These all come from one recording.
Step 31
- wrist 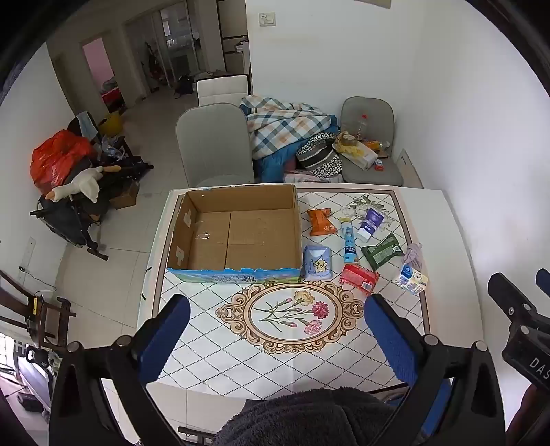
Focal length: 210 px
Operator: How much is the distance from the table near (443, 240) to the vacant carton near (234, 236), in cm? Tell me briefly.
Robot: ~75.3 centimeters
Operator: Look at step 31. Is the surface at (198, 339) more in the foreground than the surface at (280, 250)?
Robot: Yep
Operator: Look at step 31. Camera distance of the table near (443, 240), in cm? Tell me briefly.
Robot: 60.7 centimeters, roughly.
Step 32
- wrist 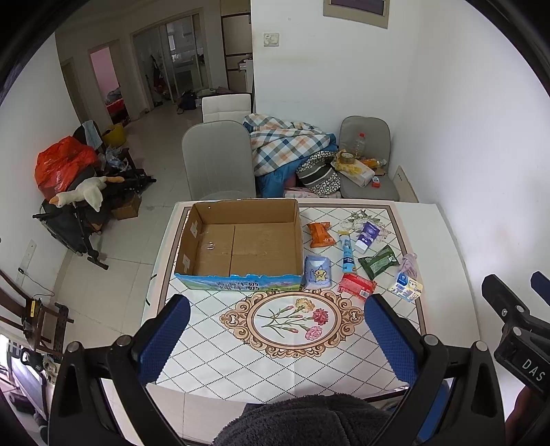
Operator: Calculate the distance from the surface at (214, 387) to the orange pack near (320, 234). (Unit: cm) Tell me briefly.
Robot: Roughly 54.4 centimeters.
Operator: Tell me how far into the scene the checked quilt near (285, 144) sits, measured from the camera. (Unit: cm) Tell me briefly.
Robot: Estimated at 114.3 centimeters.
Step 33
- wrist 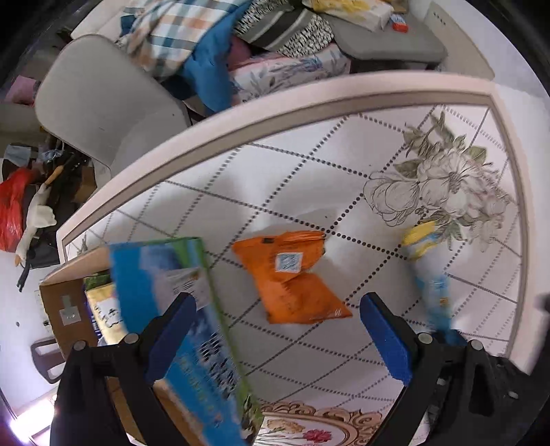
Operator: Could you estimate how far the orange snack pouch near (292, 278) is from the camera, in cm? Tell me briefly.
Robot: It's roughly 14.8 centimeters from the lens.
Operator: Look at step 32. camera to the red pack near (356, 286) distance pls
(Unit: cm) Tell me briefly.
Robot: Roughly 56.1 centimeters.
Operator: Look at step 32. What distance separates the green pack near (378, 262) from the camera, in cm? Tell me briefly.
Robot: Close to 59.9 centimeters.
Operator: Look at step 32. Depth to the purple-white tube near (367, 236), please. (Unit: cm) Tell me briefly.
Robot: Estimated at 66.7 centimeters.
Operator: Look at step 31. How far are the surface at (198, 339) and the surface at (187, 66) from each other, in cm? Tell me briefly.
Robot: ~467.1 centimeters
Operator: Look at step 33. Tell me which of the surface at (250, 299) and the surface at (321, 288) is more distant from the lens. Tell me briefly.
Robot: That's the surface at (250, 299).
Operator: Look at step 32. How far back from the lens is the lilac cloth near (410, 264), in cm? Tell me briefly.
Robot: Looks like 57.5 centimeters.
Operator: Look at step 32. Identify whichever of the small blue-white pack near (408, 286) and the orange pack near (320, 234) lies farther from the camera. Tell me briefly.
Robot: The orange pack, it's more distant.
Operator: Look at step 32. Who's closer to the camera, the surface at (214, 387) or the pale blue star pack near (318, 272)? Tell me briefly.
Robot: The surface at (214, 387), it seems.
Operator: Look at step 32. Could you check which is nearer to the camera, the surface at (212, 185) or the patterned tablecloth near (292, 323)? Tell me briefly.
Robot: The patterned tablecloth near (292, 323) is nearer the lens.
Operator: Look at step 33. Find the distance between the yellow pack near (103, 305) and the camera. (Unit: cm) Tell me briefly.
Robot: I'd say 17.0 centimeters.
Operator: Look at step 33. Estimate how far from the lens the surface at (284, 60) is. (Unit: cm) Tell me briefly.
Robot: I'd say 51.6 centimeters.
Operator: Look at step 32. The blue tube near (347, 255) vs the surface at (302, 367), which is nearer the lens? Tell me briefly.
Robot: Looks like the surface at (302, 367).
